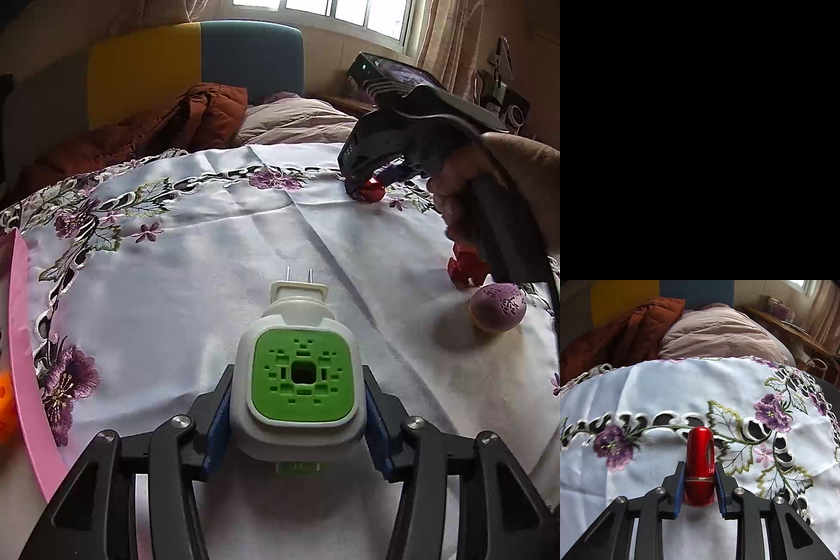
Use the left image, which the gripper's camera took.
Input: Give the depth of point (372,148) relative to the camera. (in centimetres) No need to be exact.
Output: The distance from the camera to point (372,148) is 17 cm.
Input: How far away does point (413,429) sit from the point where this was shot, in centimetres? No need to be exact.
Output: From the lens, point (413,429) is about 6 cm away.
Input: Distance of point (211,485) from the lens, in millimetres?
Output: Along the camera's viewing axis, point (211,485) is 84 mm out.
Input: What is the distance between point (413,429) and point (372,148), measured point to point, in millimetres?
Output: The direct distance between point (413,429) and point (372,148) works out to 186 mm.
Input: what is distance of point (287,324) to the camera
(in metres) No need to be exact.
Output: Relative to the camera, point (287,324) sits at a depth of 0.10 m.
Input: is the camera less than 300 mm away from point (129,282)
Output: yes
